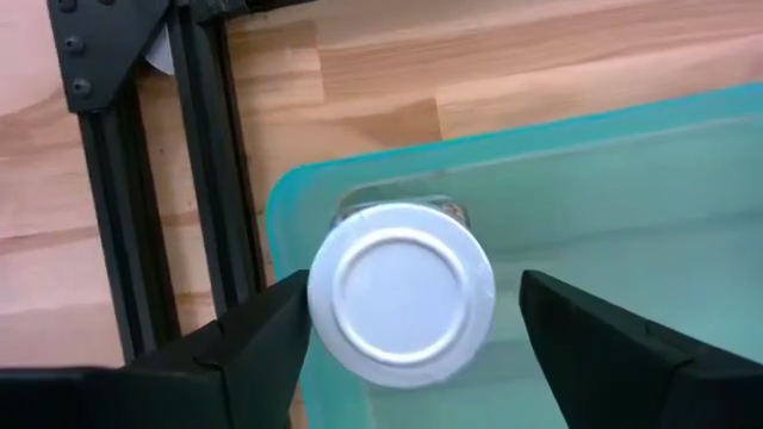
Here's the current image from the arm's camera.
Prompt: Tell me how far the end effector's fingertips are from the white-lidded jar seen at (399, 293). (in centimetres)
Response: 2.0 centimetres.

